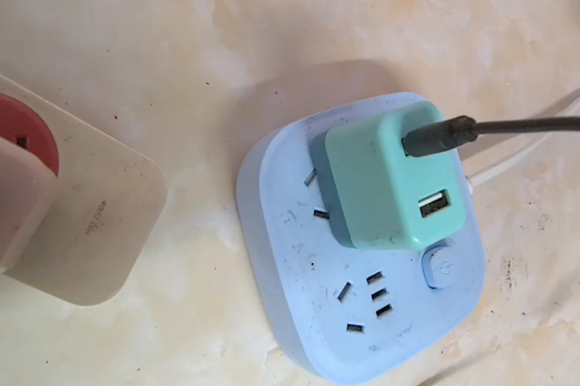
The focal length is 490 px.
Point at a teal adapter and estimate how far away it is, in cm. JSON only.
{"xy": [394, 198], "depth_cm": 14.4}
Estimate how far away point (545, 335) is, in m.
0.280
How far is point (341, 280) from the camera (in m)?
0.183
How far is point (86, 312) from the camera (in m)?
0.168
